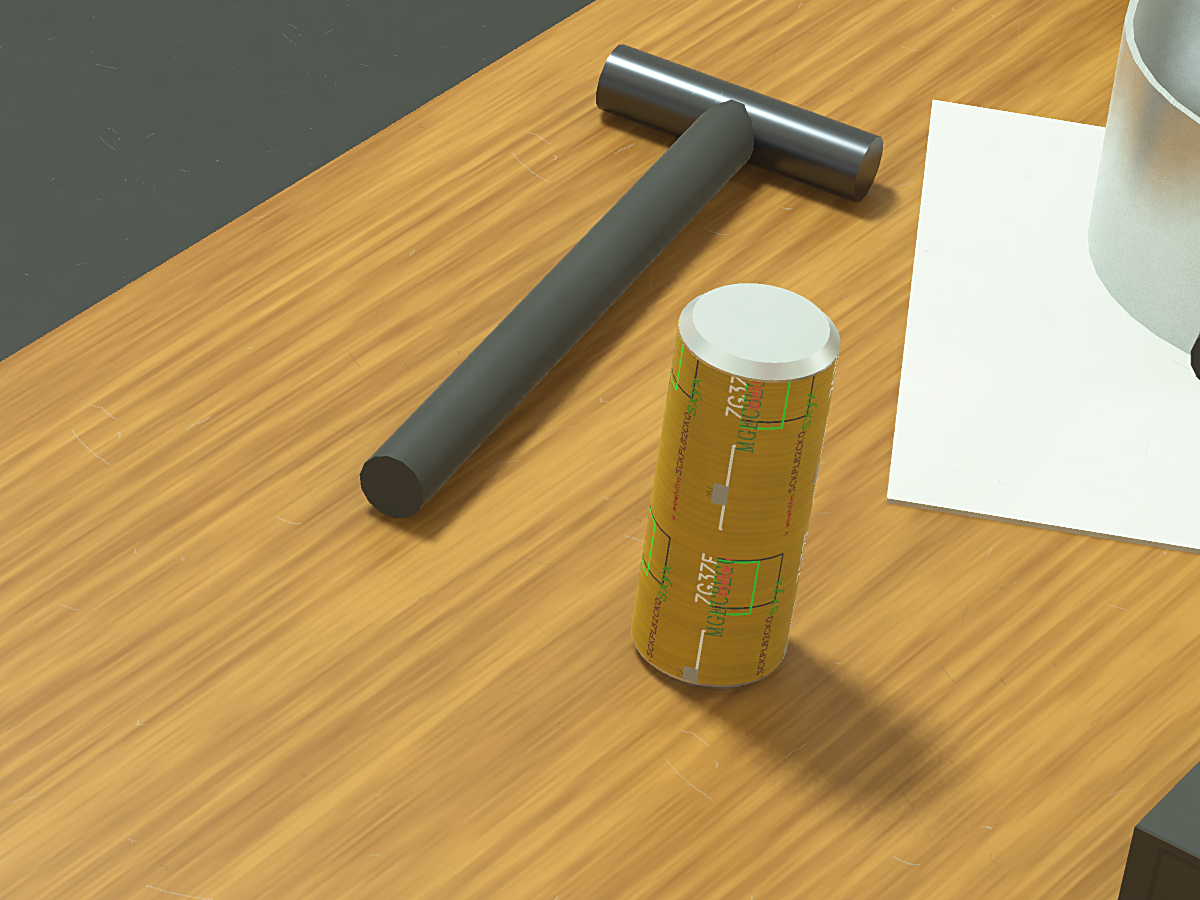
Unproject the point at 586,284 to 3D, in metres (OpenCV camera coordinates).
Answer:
(-0.005, -0.060, 1.925)

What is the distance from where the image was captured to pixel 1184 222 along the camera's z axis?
6.395ft

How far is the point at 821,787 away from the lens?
1745 millimetres

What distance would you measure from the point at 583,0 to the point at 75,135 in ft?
1.327

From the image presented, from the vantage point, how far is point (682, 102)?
204.0 cm

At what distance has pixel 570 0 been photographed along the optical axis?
3643mm

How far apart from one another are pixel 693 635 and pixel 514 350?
16.6 cm

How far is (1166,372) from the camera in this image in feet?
6.439

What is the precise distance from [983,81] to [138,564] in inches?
19.00

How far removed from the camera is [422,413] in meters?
1.847

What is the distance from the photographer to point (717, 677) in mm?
1773

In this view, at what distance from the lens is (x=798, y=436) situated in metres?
1.721

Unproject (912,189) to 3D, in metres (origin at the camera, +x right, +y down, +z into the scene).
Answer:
(0.120, -0.100, 2.048)

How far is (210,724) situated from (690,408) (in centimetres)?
18.8

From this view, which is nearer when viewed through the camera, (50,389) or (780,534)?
(780,534)

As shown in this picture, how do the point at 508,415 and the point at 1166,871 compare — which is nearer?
the point at 1166,871

